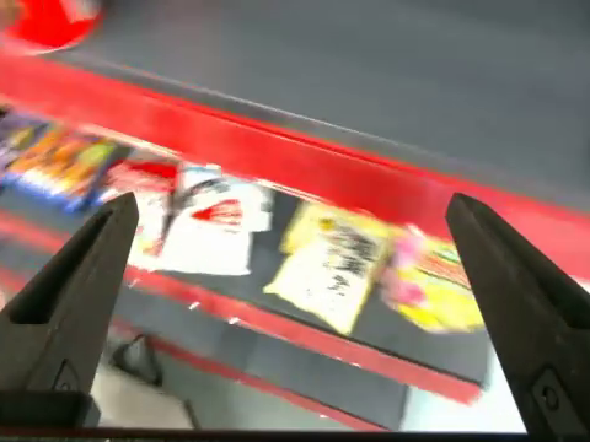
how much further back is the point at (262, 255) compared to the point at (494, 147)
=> About 41.1 cm
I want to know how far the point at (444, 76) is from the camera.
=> About 26.5 cm
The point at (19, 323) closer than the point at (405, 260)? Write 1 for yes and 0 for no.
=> 1
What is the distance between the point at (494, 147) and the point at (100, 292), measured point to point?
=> About 22.0 cm
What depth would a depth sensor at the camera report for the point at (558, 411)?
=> About 8.2 cm
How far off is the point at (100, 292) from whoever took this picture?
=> About 9.4 cm
